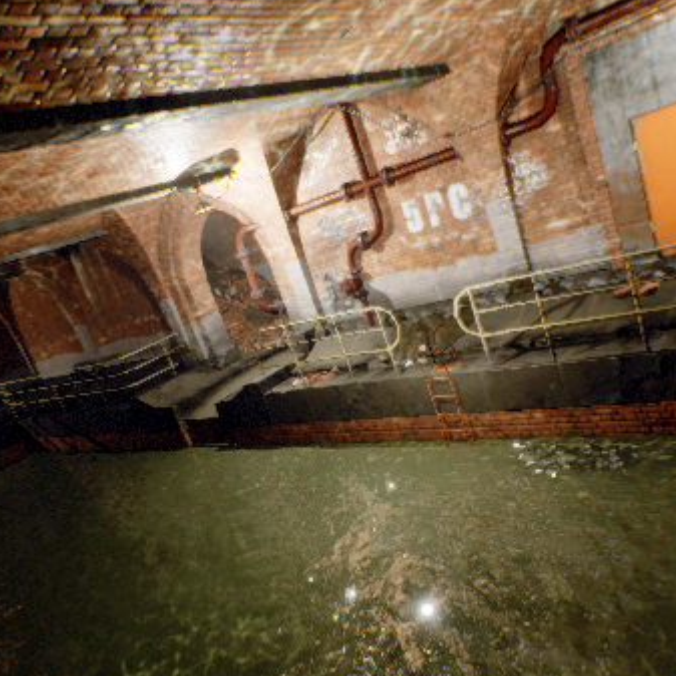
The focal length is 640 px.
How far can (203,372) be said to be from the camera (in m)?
17.4

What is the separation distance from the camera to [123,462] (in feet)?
59.2

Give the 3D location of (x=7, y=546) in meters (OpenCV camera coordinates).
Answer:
(-10.75, 6.82, 20.49)

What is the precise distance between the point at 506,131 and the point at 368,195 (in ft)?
9.71

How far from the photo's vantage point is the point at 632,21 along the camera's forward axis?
9.03 meters

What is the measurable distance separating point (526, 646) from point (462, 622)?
1318mm

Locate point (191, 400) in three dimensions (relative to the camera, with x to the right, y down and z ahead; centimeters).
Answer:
(-362, 158, 1581)

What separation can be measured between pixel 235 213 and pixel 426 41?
773cm

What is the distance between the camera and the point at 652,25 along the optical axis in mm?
8909

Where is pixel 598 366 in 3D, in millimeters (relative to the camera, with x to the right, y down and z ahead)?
(3550, 404, 8720)

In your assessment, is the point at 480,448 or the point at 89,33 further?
the point at 480,448

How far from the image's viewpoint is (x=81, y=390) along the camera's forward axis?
70.1 ft

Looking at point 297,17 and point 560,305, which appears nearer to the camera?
point 297,17

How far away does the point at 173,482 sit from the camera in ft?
55.1

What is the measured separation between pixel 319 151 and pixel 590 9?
545 cm

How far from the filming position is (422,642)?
1146 centimetres

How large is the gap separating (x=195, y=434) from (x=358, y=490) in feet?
16.5

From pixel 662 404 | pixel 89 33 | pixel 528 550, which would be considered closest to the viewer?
pixel 89 33

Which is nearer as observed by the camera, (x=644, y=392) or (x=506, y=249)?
(x=644, y=392)

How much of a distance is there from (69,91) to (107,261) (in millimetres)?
14729

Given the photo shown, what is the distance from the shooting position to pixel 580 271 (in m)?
10.8

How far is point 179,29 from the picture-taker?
4.94m

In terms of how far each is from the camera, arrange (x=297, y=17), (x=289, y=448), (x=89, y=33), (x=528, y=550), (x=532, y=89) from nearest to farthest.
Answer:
(x=89, y=33) → (x=297, y=17) → (x=532, y=89) → (x=528, y=550) → (x=289, y=448)
